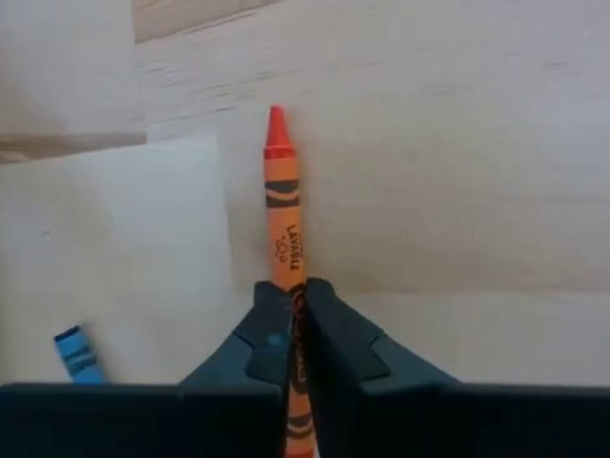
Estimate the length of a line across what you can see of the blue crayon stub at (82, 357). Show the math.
Real span ≈ 1.2 cm
Edges: (64, 366), (96, 351)
Span in pixels = √((96 − 64)² + (366 − 351)²) = 35 px
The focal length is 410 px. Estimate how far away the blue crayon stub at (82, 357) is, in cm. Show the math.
Depth = focal length × real span / span in pixels = 410 × 1.2 / 35 = 14.1 cm
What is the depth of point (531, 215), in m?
0.09
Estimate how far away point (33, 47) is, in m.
0.12
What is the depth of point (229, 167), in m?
0.11
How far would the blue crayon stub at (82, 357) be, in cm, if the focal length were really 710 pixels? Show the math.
Depth = focal length × real span / span in pixels = 710 × 1.2 / 35 = 24.3 cm
